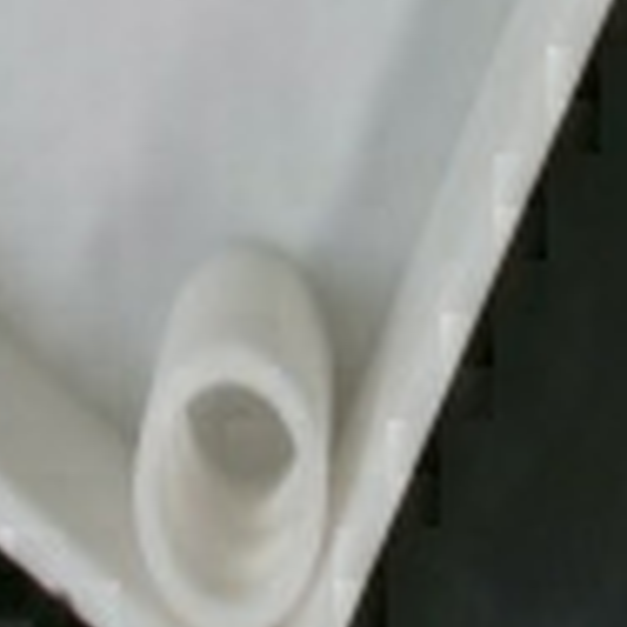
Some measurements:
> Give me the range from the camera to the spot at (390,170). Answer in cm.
19.7
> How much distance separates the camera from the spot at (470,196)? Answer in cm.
17.6
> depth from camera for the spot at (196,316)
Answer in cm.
19.2
